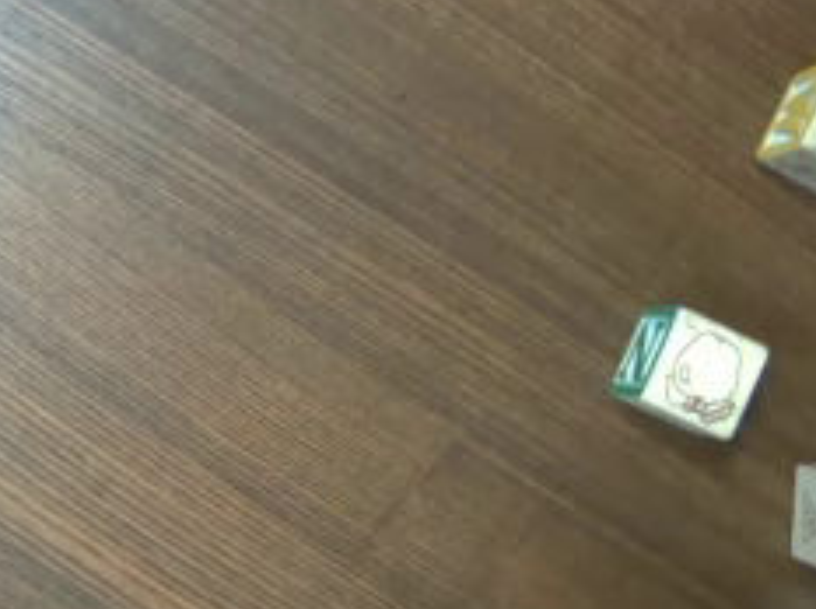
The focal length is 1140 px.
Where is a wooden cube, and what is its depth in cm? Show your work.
Pixel: (688, 372)
Opposite edges: (633, 345), (747, 397)
Size in the image = √((747 − 633)² + (397 − 345)²) = 125 px
Real size ≈ 3.6 cm
Depth = focal length × real size ÷ size in the image = 1140 × 3.6 ÷ 125 = 32.8 cm
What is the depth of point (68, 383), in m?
0.34
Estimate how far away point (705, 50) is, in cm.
35.7
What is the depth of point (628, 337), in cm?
35.7
